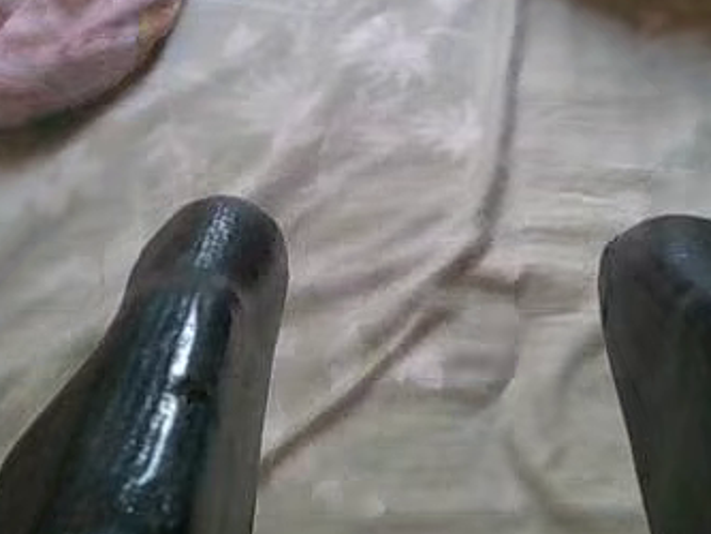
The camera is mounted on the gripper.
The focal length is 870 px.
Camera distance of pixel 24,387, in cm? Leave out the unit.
43.7
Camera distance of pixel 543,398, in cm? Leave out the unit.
46.2
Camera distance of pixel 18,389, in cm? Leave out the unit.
43.6
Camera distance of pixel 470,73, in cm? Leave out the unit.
65.0
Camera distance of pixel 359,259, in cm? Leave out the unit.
51.4
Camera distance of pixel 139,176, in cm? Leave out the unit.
54.4
